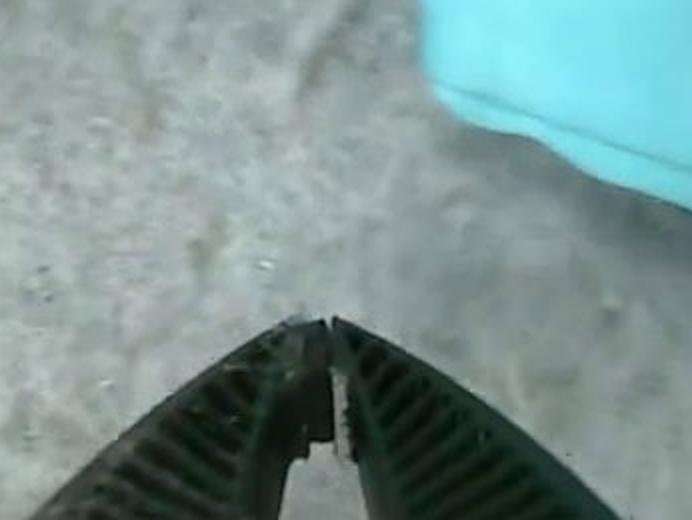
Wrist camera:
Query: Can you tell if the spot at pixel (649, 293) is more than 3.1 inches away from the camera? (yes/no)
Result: Yes
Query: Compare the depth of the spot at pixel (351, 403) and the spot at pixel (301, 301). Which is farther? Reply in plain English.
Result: Between the spot at pixel (351, 403) and the spot at pixel (301, 301), the object deeper in the scene is the spot at pixel (301, 301).
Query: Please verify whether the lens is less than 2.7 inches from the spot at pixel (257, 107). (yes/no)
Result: No
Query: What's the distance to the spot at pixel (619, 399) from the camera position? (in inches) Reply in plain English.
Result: The depth of the spot at pixel (619, 399) is 6.3 inches.
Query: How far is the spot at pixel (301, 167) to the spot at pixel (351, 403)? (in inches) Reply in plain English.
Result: Measured in 3D, the distance from the spot at pixel (301, 167) to the spot at pixel (351, 403) is 1.8 inches.
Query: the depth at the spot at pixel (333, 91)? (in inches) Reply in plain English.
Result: The estimated depth of the spot at pixel (333, 91) from the camera is 5.7 inches.
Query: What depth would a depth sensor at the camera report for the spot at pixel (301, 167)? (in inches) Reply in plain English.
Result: The range from the camera to the spot at pixel (301, 167) is 5.7 inches.
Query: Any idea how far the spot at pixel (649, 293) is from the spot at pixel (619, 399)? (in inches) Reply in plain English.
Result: Going straight from the spot at pixel (649, 293) to the spot at pixel (619, 399) covers 0.8 inches.
